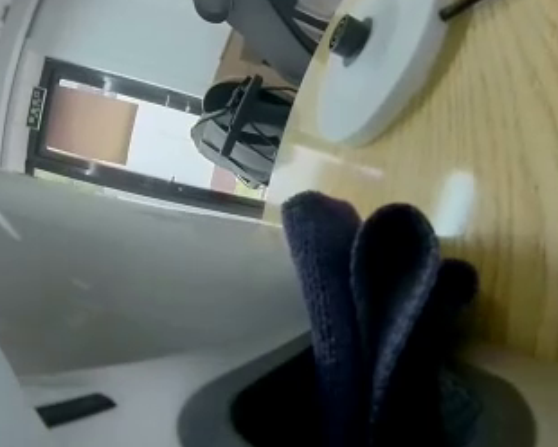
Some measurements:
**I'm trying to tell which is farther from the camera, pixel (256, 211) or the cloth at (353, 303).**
pixel (256, 211)

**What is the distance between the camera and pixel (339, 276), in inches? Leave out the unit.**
3.3

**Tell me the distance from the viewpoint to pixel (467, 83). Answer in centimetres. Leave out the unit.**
8.3

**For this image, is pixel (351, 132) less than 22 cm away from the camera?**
Yes.

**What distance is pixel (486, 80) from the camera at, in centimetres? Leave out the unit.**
7.3

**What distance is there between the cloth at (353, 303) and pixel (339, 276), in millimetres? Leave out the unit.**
10

